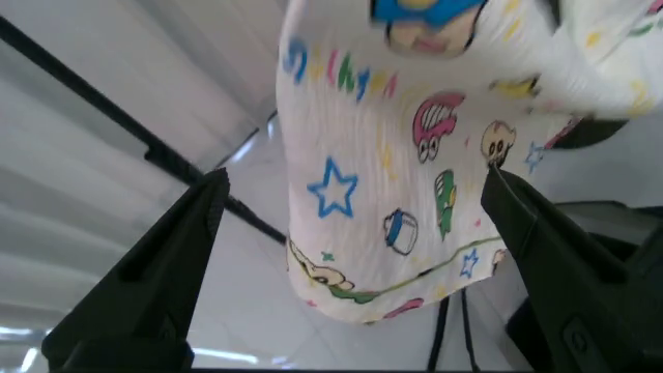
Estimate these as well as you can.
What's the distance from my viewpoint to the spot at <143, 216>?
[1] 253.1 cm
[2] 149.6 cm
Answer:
2
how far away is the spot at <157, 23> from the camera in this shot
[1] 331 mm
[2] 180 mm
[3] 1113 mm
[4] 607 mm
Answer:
3
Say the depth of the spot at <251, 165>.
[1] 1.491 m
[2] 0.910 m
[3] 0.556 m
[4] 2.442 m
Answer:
1
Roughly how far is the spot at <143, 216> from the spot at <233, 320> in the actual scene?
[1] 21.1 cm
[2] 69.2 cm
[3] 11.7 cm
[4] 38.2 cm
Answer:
2
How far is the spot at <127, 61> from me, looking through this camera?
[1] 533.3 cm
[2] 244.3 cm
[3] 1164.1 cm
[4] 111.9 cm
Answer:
4
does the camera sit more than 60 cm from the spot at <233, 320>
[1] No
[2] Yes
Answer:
2
